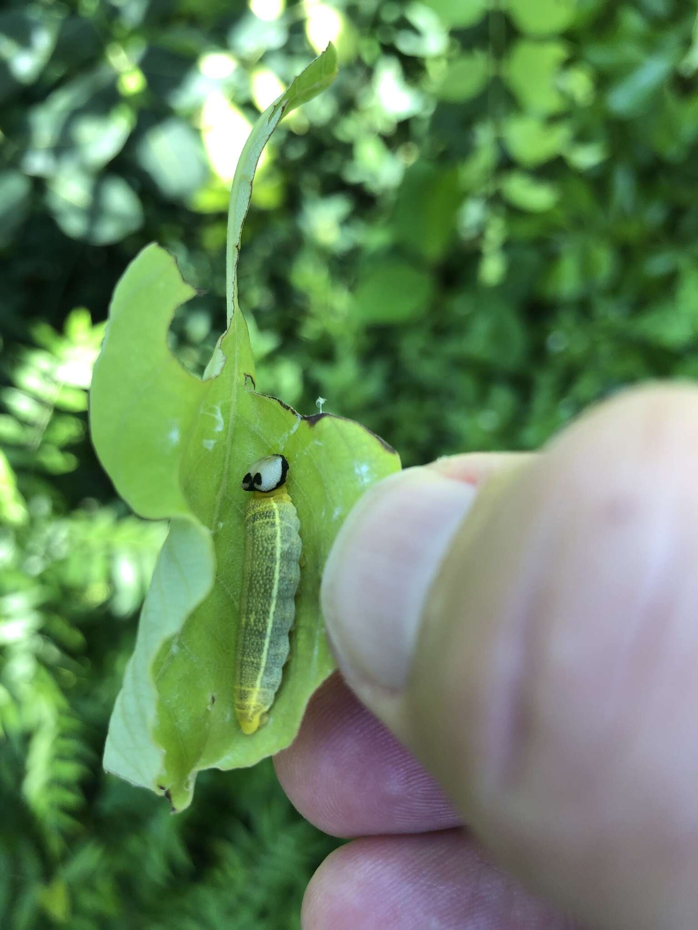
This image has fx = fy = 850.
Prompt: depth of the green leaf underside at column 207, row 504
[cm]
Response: It's about 7 cm away.

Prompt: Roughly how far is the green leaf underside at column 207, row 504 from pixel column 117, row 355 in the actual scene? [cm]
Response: Somewhere around 2 cm.

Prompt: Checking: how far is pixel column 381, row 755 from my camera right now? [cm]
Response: I'd say 10 cm.

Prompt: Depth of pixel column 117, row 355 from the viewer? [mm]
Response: 53 mm.

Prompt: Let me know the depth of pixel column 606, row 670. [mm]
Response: Depth: 45 mm.

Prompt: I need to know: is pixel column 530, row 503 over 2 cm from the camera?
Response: Yes

